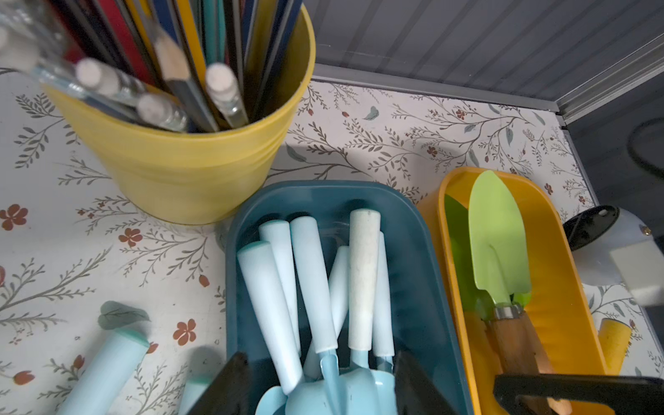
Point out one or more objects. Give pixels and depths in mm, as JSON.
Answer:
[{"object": "pencil cup", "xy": [188, 164], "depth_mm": 108}, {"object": "blue box", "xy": [232, 267], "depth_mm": 172}]

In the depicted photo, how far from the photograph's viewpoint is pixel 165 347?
0.657ft

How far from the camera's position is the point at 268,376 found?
0.216m

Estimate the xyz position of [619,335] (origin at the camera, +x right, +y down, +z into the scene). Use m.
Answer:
(0.332, 0.138, 0.341)

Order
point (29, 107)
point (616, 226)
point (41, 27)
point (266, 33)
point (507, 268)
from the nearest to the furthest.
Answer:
point (41, 27) < point (266, 33) < point (29, 107) < point (507, 268) < point (616, 226)

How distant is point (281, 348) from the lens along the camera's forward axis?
0.194 meters

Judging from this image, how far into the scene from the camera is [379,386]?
21.1 cm

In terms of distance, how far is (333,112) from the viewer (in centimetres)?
32.6

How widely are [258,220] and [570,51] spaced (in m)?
0.532

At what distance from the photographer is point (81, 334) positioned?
18.4 cm

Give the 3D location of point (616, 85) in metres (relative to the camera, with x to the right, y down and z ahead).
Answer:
(0.490, -0.198, 0.507)

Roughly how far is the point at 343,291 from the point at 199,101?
0.586 ft

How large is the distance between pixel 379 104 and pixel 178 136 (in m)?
0.304

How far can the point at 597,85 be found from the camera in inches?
20.62

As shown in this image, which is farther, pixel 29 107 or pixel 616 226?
pixel 616 226

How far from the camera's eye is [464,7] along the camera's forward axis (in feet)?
1.106

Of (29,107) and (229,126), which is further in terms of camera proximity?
(29,107)

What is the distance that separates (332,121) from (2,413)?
0.330 meters
